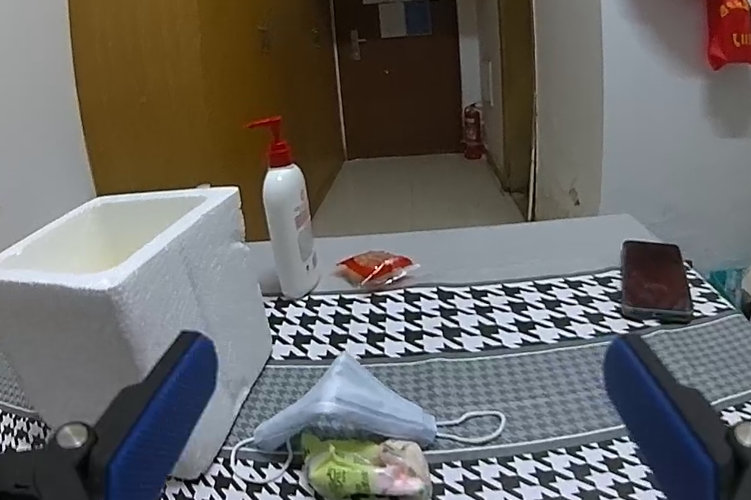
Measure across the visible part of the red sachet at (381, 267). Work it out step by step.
True size: about 9.0 cm
Edge pixels: (339, 276), (413, 261)
Size in the image = sqrt((413 - 339)^2 + (276 - 261)^2) = 76 px
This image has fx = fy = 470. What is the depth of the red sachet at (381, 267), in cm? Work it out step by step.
Distance from the camera = focal length * true size / size in the image = 470 * 9.0 / 76 = 55.7 cm
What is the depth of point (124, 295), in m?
0.212
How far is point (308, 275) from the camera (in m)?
0.510
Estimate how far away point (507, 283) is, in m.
0.505
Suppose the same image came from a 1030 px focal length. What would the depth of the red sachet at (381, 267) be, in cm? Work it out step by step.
Distance from the camera = focal length * true size / size in the image = 1030 * 9.0 / 76 = 122.0 cm
